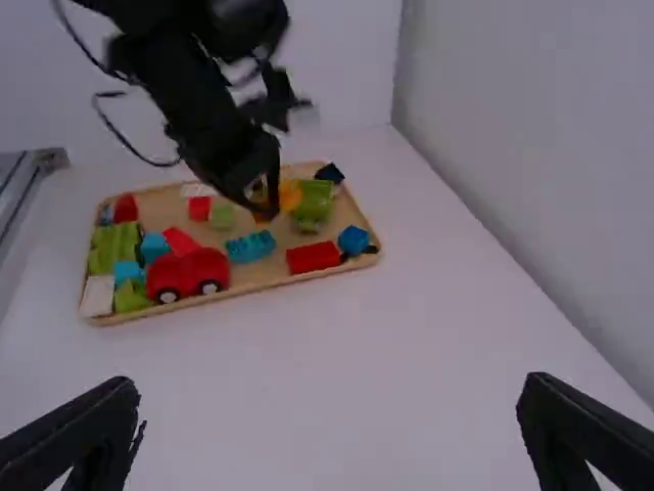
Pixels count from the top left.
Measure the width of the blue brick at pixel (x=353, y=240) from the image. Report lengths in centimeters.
Approx. 4 centimeters.

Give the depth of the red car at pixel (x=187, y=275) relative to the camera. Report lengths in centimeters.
Approx. 47 centimeters.

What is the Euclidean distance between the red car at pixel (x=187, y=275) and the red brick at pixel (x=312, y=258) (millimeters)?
Approx. 151 millimeters.

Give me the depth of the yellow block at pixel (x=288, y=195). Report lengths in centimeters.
Approx. 56 centimeters.

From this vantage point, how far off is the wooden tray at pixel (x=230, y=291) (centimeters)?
Approx. 48 centimeters.

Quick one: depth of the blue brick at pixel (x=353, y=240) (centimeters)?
Approx. 52 centimeters.

